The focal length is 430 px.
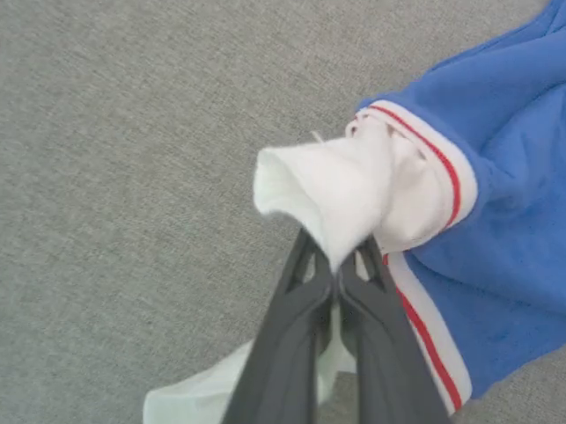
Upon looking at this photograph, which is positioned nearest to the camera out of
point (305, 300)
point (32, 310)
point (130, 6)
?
point (305, 300)

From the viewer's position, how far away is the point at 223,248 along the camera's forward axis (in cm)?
17.5

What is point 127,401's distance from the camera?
0.16 metres

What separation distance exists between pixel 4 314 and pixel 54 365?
2.3 cm

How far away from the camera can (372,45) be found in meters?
0.20

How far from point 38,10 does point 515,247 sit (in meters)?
0.22

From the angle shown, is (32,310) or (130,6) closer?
(32,310)

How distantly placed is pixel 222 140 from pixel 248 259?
0.160 ft

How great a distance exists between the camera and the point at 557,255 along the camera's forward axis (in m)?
0.18

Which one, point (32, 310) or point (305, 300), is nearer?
point (305, 300)

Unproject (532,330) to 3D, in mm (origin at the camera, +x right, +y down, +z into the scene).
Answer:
(113, 55, 191)

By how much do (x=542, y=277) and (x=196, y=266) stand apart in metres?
0.14

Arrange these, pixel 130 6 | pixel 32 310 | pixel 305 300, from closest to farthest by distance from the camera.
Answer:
pixel 305 300, pixel 32 310, pixel 130 6

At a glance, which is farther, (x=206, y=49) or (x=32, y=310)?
(x=206, y=49)

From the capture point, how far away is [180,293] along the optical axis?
0.560ft

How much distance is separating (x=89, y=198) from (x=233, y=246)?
54 millimetres

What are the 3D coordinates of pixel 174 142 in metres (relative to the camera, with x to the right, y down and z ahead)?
(-0.042, -0.027, 0.176)

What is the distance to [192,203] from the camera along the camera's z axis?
175 millimetres

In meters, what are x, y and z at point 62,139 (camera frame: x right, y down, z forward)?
(-0.079, -0.027, 0.169)

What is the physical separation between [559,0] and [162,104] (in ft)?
0.83

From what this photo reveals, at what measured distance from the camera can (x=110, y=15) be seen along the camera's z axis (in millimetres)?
180

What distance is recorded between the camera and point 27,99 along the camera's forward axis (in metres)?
0.17

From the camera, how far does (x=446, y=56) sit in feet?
0.71
